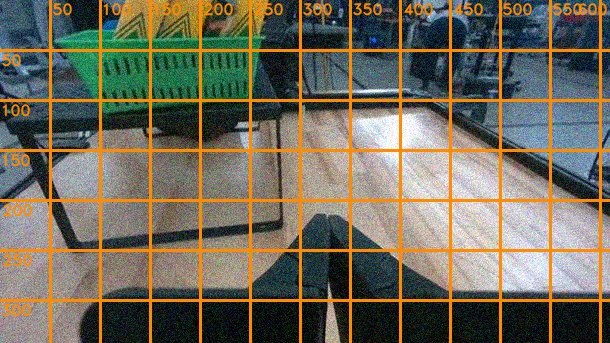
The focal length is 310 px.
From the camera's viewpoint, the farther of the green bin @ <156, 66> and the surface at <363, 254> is the green bin @ <156, 66>.
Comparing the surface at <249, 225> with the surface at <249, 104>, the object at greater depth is the surface at <249, 225>.
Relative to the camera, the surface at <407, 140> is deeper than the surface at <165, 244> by 25.2 cm.
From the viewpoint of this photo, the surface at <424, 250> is 31.4 cm away.
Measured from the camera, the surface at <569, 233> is 33.6 cm away.
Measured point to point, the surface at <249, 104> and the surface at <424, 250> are 22.5 cm apart.
